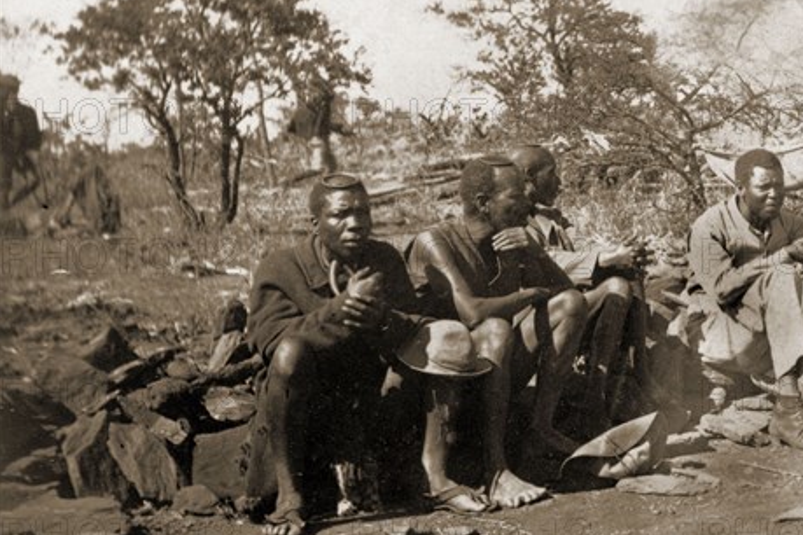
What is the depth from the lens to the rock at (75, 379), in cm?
467.2
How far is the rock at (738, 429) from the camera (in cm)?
539.5
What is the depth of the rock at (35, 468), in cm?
442.2
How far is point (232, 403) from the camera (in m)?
5.086
